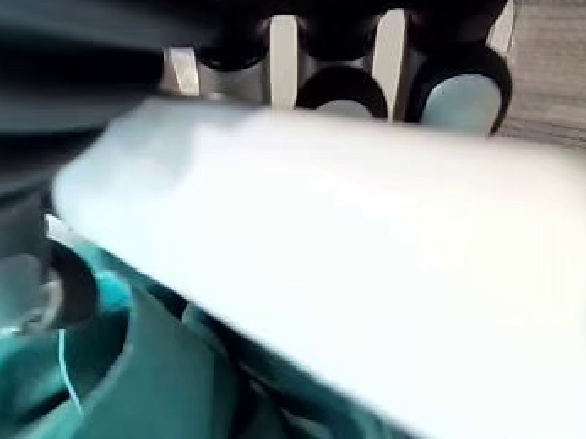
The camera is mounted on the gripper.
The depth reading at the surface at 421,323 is 0.063 m.
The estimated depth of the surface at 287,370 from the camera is 0.128 m.
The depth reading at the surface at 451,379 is 0.062 m.
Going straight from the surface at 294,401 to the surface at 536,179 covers 0.090 m.
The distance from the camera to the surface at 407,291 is 0.063 m.
